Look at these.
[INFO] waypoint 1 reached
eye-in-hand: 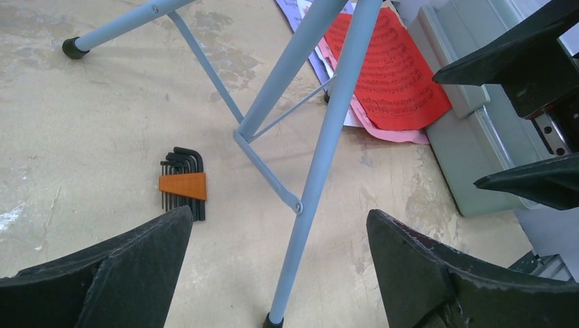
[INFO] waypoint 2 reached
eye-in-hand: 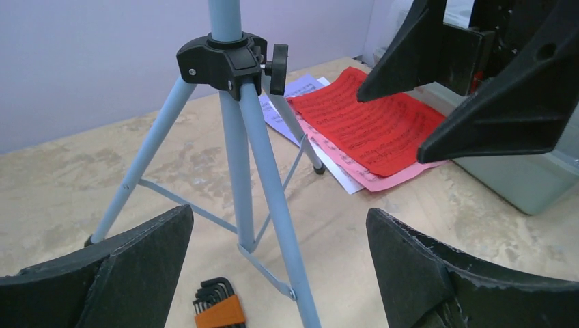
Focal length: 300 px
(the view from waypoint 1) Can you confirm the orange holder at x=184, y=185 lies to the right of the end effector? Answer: No
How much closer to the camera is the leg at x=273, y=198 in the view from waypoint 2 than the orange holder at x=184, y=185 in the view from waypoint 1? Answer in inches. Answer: 3.9
